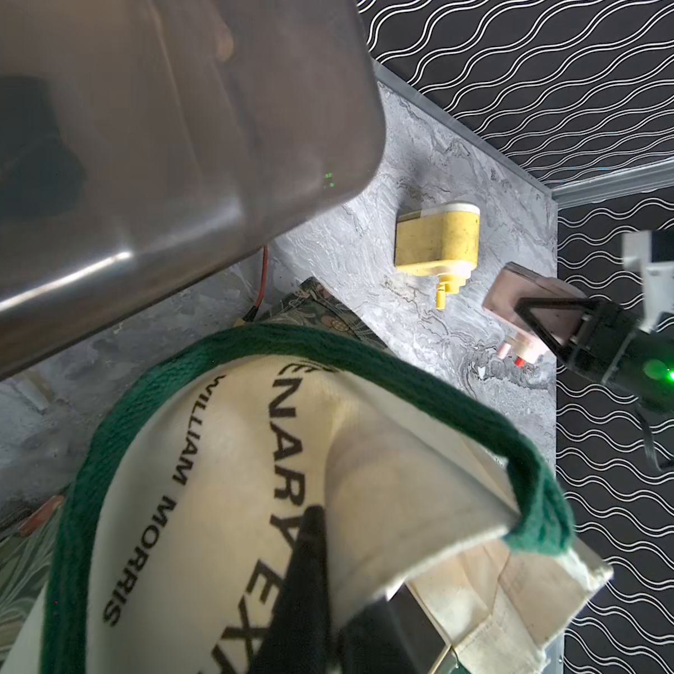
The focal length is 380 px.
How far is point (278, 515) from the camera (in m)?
0.11
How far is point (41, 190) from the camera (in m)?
0.06
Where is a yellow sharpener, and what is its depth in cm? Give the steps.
Position in the image: (437, 246)
Edge pixels: (395, 253), (477, 257)
Size in pixels = √((477 − 395)² + (257 − 253)²) = 82 px
Actual size ≈ 8.7 cm
Distance = focal length × actual size / size in pixels = 380 × 8.7 / 82 = 40.3 cm
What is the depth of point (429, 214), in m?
0.40
